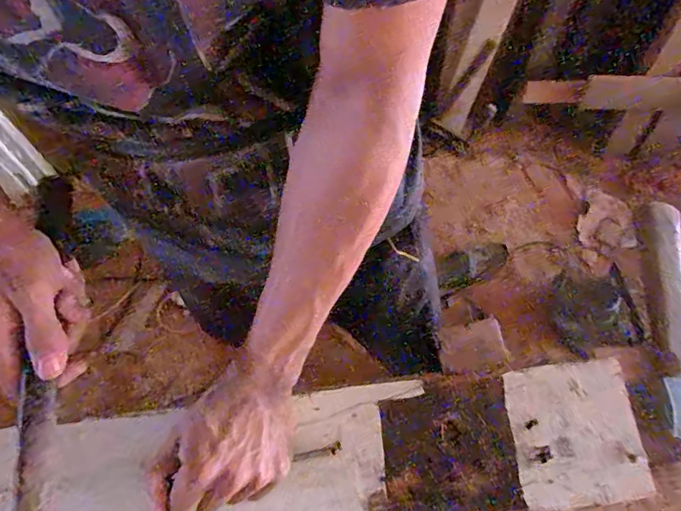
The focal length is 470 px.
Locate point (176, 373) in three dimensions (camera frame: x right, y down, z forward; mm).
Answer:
(-126, 91, 384)

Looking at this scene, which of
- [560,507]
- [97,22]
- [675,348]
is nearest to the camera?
[97,22]

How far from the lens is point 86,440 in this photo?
434 mm

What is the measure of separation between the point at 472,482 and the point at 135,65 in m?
0.40

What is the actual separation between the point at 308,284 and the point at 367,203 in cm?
8.4

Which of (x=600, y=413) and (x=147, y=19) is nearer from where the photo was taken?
(x=147, y=19)

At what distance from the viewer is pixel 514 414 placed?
41.9 cm

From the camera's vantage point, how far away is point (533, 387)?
1.398 feet

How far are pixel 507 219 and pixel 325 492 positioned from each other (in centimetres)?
29.4

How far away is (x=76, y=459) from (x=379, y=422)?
0.26 m

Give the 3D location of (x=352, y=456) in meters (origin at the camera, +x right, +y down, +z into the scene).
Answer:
(0.012, 0.170, 0.414)

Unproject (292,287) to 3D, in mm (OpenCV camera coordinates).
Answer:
(-34, 24, 359)

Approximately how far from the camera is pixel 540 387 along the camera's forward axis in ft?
1.40

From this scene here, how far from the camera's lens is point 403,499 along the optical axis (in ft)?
1.32

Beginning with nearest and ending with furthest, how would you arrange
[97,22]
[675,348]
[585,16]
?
[97,22], [585,16], [675,348]

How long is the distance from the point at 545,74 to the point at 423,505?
401 millimetres

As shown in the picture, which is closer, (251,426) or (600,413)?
(251,426)

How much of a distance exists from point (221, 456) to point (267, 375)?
6.5cm

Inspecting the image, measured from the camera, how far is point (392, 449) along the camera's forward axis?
41.6 cm

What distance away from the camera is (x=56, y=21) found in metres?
0.22

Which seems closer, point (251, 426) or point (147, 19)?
point (147, 19)

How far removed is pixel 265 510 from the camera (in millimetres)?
404

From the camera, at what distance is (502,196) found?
450mm
